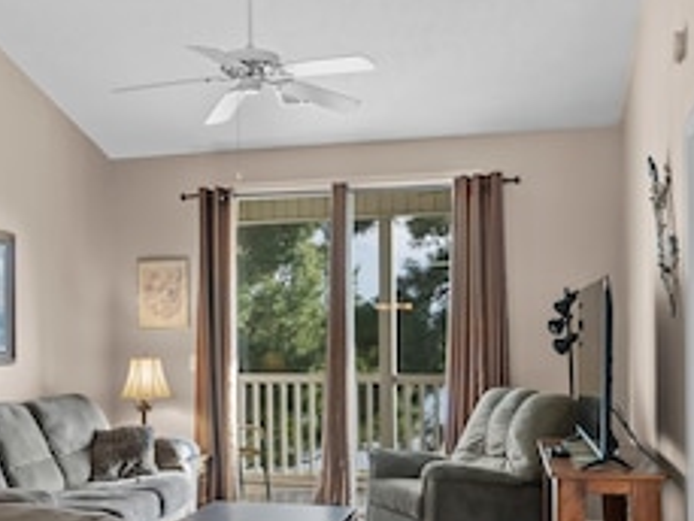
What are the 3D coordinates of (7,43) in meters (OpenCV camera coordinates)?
(-2.03, -1.28, 5.39)

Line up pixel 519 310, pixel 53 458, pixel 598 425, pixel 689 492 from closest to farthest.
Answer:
1. pixel 689 492
2. pixel 598 425
3. pixel 53 458
4. pixel 519 310

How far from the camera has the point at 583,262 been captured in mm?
6198

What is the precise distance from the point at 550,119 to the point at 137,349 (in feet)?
10.9

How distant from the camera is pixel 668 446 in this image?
12.9 ft

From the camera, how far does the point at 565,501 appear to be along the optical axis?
3653 mm

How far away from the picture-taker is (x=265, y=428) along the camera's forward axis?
22.2 ft

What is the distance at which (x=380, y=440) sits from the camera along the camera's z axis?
6.51 meters

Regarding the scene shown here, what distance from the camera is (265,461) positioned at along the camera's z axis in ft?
22.0

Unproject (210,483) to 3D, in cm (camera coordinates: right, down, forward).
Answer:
(-99, 161, 636)

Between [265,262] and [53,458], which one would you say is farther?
[265,262]

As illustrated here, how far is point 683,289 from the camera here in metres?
3.51

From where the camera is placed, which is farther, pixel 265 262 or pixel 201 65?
pixel 265 262

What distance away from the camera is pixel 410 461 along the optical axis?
5478 mm

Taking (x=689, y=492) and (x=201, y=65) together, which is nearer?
(x=689, y=492)

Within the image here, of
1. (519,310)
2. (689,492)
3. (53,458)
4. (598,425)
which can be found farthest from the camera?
(519,310)

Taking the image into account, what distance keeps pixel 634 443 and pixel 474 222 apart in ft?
7.23

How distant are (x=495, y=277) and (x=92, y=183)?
9.73 ft

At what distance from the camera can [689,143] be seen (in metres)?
3.40

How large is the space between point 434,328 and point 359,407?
790mm

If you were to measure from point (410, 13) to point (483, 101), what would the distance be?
1.12 metres

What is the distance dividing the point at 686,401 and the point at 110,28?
11.8ft

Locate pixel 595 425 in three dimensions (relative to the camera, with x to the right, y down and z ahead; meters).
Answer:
(1.25, 0.86, 4.70)
